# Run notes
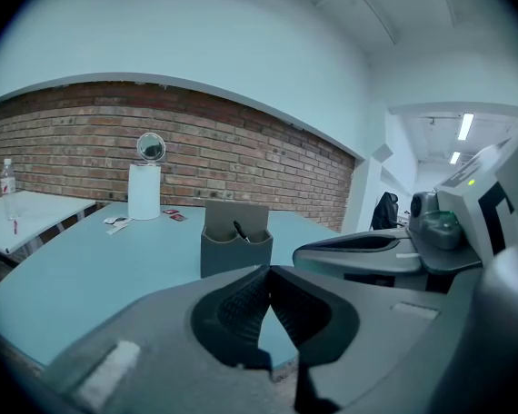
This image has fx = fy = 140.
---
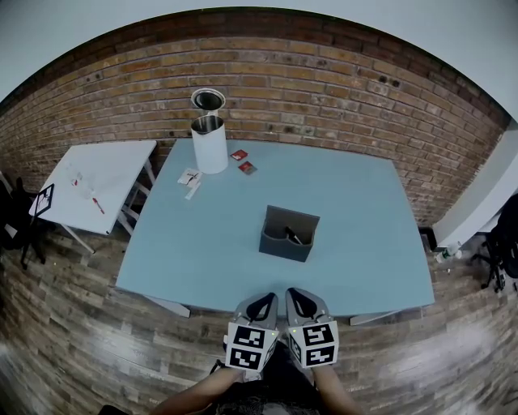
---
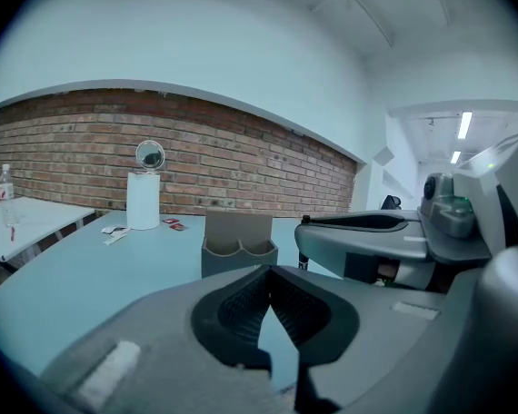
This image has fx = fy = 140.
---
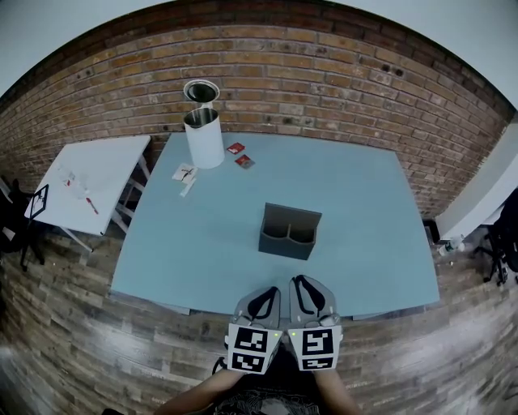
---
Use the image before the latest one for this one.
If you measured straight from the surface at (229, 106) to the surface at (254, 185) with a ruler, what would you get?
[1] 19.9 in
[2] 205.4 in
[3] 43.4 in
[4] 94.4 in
1
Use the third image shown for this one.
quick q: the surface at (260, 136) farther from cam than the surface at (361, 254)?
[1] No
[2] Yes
2
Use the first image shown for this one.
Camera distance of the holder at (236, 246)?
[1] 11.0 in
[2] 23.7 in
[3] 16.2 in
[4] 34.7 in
1
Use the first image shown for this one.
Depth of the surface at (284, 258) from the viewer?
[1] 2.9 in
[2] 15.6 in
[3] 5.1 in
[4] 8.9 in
2
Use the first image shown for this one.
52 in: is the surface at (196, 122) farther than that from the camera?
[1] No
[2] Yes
1
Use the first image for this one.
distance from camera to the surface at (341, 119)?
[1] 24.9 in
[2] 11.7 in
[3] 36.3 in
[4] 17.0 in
3
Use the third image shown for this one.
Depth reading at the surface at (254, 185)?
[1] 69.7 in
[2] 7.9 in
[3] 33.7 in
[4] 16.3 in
3
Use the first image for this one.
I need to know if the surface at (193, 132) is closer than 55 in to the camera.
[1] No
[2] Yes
2
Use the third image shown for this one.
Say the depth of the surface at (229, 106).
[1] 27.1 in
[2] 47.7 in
1
